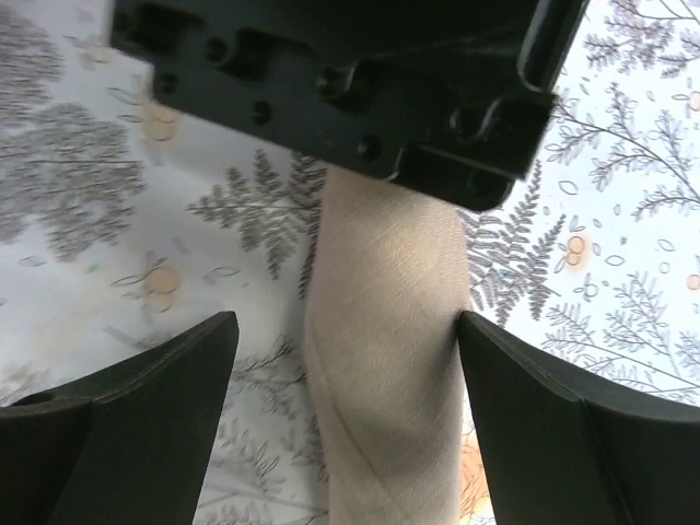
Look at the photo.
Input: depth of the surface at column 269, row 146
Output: 157 mm
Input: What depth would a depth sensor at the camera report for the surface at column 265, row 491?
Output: 174 mm
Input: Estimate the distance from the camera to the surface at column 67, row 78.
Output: 138 mm
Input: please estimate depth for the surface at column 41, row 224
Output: 141 mm
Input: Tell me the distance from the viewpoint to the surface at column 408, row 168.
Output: 74 mm
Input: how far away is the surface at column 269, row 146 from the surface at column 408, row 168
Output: 95 mm
